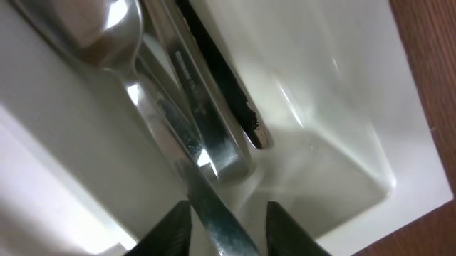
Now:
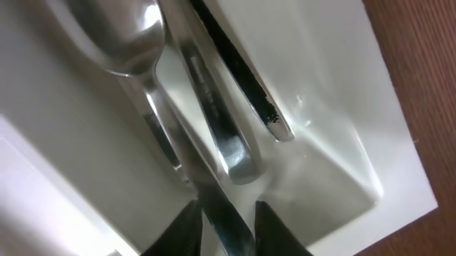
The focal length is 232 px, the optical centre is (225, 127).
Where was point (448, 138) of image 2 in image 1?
out of view
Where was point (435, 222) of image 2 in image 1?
[444, 215]
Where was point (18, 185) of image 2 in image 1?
[17, 177]
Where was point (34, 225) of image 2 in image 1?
[35, 217]
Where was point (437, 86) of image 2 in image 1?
[451, 74]
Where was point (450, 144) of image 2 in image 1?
out of view
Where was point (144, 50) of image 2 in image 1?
moved
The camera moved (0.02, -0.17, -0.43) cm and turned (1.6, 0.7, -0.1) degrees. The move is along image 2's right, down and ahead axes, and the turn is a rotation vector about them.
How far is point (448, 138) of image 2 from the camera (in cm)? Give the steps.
Same point in image 1: out of view, so can't triangulate
Estimated depth ≈ 15.0 cm
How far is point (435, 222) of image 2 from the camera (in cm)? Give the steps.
Same point in image 1: (444, 215)
Lens distortion: small
Corrected for the turn = (444, 215) rotated by (-1.6, -0.7, 0.1) degrees = (441, 222)
Parallax in x = 441 - 435 = 6 px, too small to triangulate
Estimated depth ≈ 16.9 cm
